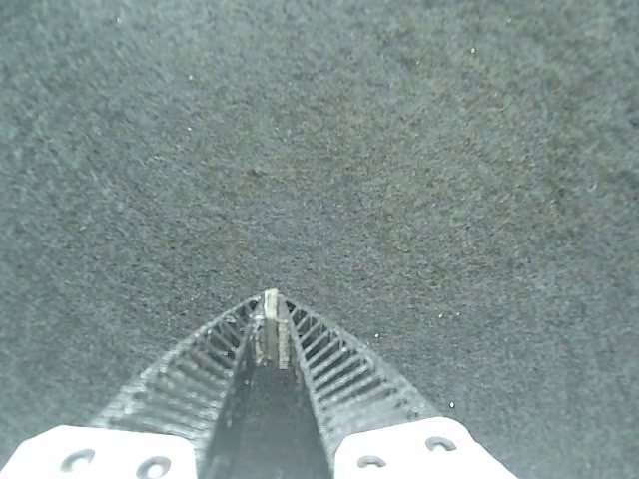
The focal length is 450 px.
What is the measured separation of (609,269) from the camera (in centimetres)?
11.9

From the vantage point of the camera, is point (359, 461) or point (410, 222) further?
point (410, 222)

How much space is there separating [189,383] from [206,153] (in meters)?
0.060

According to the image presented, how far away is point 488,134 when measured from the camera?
0.393 feet

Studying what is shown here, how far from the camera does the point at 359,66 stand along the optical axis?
0.120 m

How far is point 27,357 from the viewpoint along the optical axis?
12.4cm

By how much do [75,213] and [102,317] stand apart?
0.096 ft

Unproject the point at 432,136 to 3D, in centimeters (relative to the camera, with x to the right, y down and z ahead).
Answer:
(3.2, -2.6, 12.0)

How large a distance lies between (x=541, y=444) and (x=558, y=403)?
12 millimetres

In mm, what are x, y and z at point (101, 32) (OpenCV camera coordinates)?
(-56, -54, 123)

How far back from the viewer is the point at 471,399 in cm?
12.0

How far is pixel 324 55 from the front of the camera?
12.0 cm

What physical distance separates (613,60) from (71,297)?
6.25 inches

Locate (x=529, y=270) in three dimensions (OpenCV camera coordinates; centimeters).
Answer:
(5.8, 1.0, 12.0)

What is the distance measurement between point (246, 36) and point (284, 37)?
0.033 feet

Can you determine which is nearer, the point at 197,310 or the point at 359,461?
the point at 359,461

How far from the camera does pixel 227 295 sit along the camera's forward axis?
0.122 metres

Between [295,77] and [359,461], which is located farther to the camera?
[295,77]

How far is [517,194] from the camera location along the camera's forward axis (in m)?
0.120

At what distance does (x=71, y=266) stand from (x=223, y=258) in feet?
0.136

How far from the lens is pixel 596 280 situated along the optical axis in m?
0.119
